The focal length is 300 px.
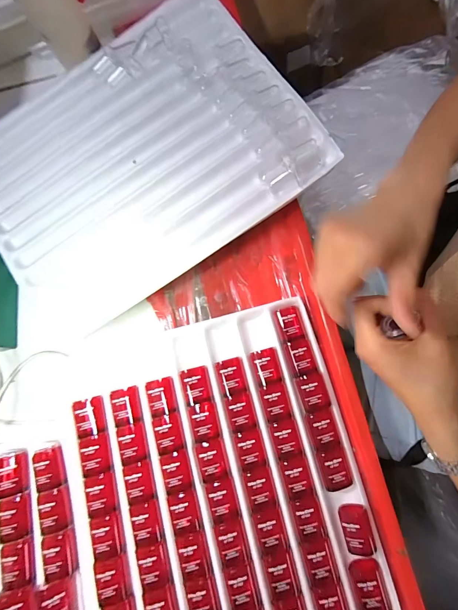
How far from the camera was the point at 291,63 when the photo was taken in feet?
2.997

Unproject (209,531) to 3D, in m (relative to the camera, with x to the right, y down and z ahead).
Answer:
(-0.015, 0.238, 0.318)

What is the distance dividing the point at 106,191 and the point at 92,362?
20.6 cm

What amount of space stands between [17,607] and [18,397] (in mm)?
206

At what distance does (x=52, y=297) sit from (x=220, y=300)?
0.646 ft

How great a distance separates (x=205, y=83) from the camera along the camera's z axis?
14.03 inches

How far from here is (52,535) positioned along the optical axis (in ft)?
1.114

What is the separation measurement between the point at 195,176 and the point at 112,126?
12.9 centimetres

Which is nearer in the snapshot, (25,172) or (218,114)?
(218,114)

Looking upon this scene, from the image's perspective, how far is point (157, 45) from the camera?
37.4 centimetres

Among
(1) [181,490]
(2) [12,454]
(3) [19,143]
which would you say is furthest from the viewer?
(3) [19,143]

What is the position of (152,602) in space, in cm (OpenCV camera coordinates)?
(-7.0, 29.5, 31.0)

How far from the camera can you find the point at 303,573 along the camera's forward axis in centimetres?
30.0

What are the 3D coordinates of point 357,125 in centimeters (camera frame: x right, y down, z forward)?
(25.6, -35.0, 53.8)

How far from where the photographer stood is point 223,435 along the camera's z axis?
13.17 inches

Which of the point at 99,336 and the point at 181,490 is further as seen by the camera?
the point at 99,336

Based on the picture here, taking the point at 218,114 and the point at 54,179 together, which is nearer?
the point at 218,114

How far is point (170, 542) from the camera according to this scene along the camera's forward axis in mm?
323

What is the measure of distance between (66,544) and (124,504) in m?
0.069

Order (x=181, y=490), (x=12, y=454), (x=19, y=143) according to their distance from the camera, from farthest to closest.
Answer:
(x=19, y=143) → (x=12, y=454) → (x=181, y=490)

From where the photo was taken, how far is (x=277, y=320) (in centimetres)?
34.8

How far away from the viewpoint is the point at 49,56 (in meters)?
0.483

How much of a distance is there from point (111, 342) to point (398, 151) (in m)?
0.653
